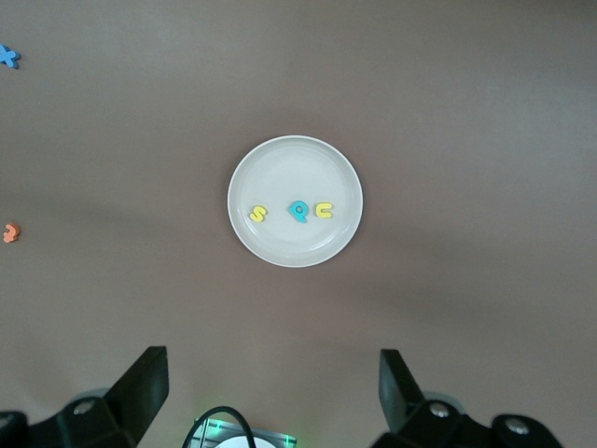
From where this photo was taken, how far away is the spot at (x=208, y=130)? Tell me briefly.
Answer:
The camera is 52.7 cm from the spot at (x=208, y=130).
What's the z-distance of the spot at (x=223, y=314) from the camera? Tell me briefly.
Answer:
I'd estimate 60.7 cm.
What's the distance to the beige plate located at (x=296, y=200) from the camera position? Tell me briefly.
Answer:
It's 54.9 cm away.
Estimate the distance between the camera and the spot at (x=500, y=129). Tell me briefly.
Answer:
The camera is 52.0 cm from the spot at (x=500, y=129).
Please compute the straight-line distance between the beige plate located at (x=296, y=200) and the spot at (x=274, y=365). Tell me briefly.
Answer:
That's roughly 29.7 cm.
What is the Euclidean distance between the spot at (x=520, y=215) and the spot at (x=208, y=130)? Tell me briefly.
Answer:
It comes to 49.2 cm.
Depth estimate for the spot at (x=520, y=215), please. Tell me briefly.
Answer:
Its depth is about 55.4 cm.
